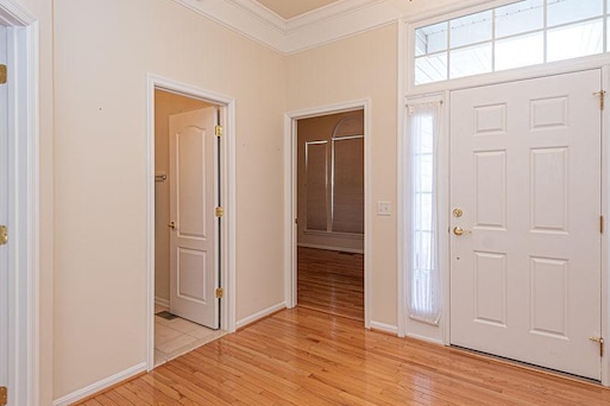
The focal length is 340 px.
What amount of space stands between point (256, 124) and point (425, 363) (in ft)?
8.82

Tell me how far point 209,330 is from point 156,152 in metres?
2.09

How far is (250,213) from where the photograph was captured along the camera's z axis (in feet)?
11.4

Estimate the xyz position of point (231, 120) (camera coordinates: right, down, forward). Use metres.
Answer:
(-0.72, -0.81, 3.21)

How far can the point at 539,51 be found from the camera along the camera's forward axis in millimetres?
2533

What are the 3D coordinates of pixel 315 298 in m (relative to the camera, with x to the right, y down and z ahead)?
(0.13, 1.20, 4.30)

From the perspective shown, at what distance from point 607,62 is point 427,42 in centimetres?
129

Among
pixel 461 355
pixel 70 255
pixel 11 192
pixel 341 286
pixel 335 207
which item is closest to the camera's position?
pixel 11 192

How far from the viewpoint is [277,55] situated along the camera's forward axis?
3763 millimetres

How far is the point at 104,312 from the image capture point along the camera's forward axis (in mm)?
2289

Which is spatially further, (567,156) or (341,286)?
(341,286)

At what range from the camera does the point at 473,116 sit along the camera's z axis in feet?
9.08

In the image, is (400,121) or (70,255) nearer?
(70,255)

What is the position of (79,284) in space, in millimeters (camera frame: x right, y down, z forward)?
(-1456, 521, 2151)

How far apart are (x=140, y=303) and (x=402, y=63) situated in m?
3.00

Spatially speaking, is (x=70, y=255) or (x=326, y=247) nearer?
(x=70, y=255)

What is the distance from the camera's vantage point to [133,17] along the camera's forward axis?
2.39m

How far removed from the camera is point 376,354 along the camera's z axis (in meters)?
2.86

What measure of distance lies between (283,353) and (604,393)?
87.8 inches

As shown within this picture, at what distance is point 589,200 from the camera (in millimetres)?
2387

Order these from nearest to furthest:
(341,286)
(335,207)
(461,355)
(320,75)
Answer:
1. (461,355)
2. (320,75)
3. (341,286)
4. (335,207)

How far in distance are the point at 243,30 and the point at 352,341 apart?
3179mm

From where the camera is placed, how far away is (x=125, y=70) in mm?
2351
